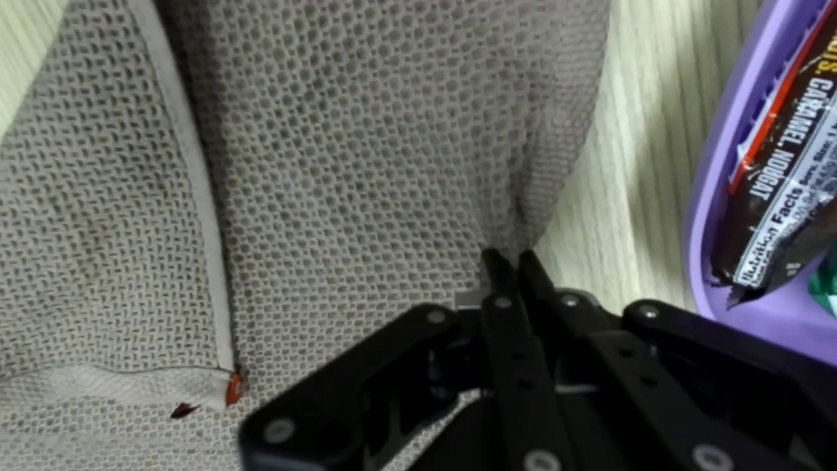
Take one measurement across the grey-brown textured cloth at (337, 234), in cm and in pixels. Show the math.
True size ≈ 19.8 cm
Edges: (13, 234), (539, 234)
Apparent size = 539 − 13 = 526 px
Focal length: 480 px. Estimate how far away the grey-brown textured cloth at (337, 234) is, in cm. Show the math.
Distance from the camera = focal length × true size / apparent size = 480 × 19.8 / 526 = 18.1 cm
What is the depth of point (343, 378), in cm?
9.7
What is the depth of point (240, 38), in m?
0.16
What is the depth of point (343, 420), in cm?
8.6
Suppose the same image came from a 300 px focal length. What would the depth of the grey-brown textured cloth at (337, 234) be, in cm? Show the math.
Distance from the camera = focal length × true size / apparent size = 300 × 19.8 / 526 = 11.3 cm
